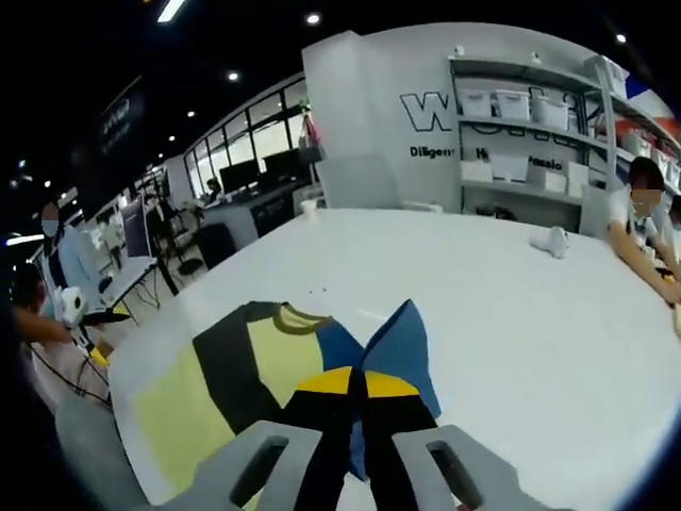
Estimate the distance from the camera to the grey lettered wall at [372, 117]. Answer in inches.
82.2 in.
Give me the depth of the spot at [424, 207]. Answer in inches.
45.6 in.
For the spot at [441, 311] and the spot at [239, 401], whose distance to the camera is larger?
The spot at [441, 311].
